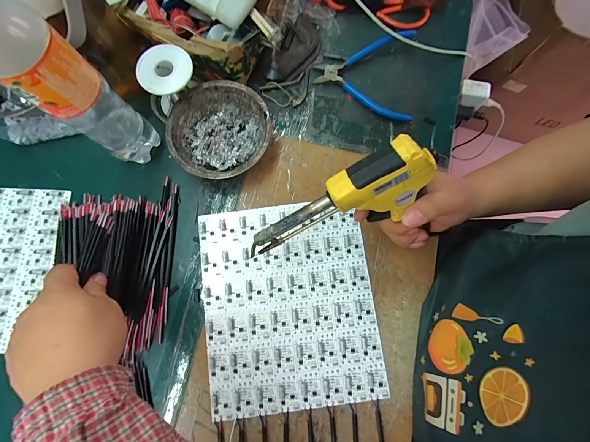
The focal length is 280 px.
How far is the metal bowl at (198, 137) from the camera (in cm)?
36.2
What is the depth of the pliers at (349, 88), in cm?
39.1
